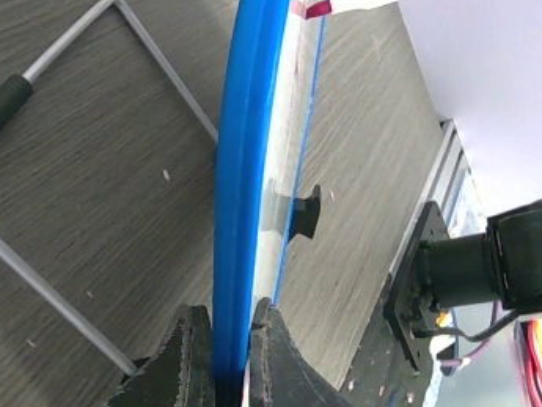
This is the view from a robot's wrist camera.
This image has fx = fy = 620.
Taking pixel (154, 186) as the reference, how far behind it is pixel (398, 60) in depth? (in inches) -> 16.0
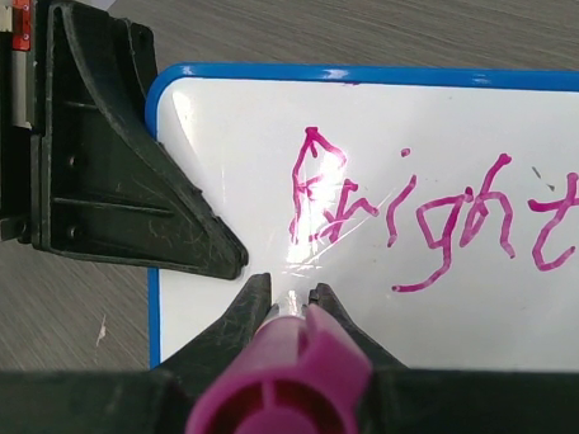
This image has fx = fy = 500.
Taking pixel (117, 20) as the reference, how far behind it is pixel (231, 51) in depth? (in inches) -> 9.6
